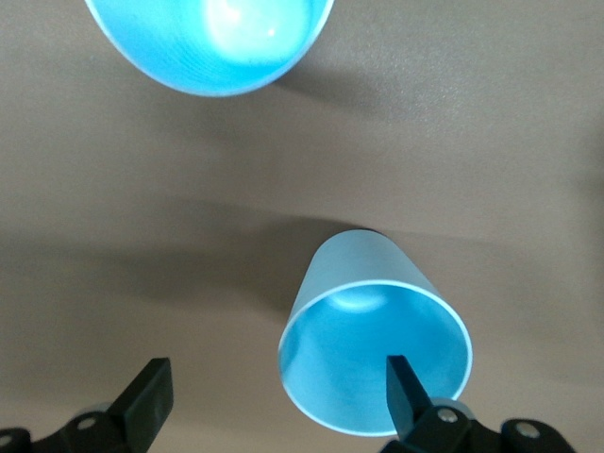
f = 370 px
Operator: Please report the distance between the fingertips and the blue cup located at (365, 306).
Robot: 82 mm.
